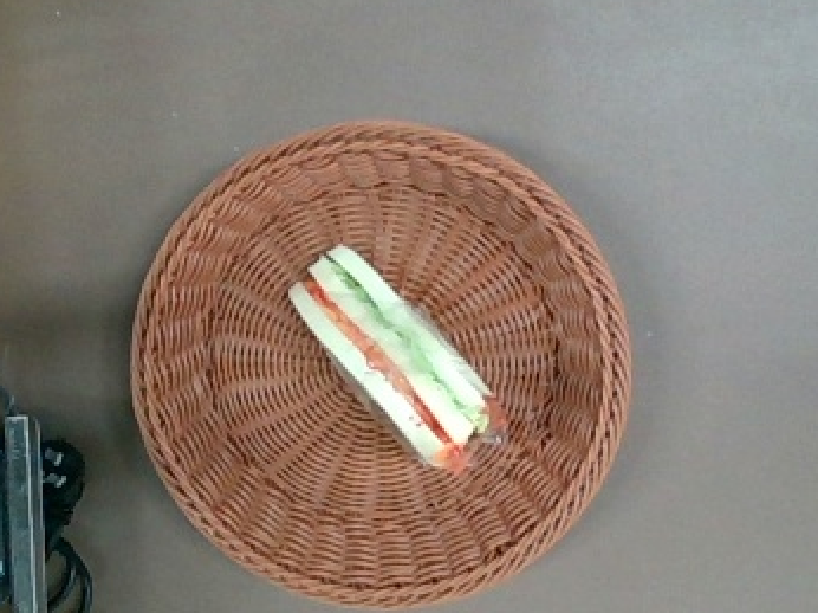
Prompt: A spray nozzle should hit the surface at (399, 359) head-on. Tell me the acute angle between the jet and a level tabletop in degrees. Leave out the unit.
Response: 47

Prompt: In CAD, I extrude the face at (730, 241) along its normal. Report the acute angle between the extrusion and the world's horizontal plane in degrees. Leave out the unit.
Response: 90

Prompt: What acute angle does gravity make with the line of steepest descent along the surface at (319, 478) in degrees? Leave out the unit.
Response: 89

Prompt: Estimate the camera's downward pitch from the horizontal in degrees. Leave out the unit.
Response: 80

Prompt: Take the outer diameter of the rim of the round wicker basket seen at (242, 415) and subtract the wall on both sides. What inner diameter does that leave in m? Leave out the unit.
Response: 0.273

